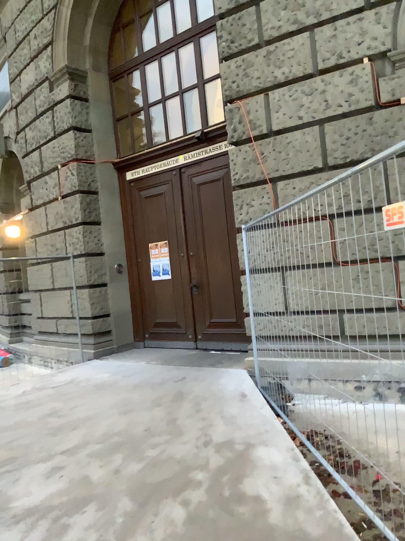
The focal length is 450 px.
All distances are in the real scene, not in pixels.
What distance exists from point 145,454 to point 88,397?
1673 millimetres

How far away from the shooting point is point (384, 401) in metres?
2.21

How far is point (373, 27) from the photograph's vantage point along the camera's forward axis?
4.49m

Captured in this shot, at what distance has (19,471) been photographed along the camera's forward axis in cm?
325

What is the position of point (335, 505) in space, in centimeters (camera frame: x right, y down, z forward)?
(84, 151, 281)

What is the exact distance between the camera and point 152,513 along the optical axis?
101 inches

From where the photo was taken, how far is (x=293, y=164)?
4.92 m

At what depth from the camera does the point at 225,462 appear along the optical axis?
3.10 m

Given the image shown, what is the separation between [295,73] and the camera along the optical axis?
16.1 ft

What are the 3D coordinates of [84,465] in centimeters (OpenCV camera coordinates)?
(-85, 145, 325)

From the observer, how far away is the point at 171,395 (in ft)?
15.3

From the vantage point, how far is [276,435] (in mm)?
3443

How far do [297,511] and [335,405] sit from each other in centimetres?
62

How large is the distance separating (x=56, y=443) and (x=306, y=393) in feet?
6.79

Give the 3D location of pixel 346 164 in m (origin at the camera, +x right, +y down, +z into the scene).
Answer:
(1.48, -1.02, 4.59)

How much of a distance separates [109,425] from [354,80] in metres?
4.12
